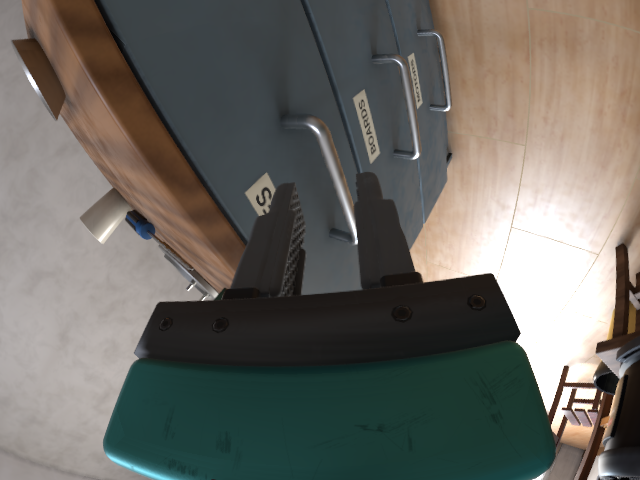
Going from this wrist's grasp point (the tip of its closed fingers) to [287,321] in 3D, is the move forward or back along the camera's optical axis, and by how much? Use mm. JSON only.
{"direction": "back", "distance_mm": 88}

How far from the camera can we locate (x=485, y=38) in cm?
41.7

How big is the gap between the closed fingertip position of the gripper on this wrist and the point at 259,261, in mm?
66

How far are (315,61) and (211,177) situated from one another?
0.14 metres

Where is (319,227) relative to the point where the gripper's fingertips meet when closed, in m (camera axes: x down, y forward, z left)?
(0.008, 0.151, 0.006)

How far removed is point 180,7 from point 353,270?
1.144ft

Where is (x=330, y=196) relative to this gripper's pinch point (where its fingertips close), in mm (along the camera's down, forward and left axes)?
(-25, 150, -6)

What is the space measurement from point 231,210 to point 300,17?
178mm

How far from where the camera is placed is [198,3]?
0.437 ft

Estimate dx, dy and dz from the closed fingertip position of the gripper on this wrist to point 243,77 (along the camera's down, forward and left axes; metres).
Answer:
(-0.097, 0.030, 0.061)

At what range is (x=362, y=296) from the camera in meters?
0.07

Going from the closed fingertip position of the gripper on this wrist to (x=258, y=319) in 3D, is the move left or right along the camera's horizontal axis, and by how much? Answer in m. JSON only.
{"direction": "left", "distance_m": 0.020}

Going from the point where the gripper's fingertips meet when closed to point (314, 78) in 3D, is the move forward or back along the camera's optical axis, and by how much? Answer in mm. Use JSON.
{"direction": "forward", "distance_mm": 83}

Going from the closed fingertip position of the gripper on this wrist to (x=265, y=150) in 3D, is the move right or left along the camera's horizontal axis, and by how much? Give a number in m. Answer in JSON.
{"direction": "left", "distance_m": 0.048}

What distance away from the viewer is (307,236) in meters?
0.29

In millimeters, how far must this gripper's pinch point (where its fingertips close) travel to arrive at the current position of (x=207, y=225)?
97

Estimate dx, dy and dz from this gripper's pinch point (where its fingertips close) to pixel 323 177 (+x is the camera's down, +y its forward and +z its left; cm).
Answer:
(-4.2, 13.3, 0.1)

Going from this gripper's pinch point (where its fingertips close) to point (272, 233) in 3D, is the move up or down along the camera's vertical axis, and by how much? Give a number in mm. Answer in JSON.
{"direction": "down", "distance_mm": 18}

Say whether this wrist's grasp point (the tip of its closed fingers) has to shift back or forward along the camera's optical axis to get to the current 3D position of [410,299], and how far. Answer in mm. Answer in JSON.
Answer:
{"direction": "back", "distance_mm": 89}

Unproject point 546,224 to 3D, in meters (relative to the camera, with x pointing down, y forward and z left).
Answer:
(-0.043, 0.633, -0.632)
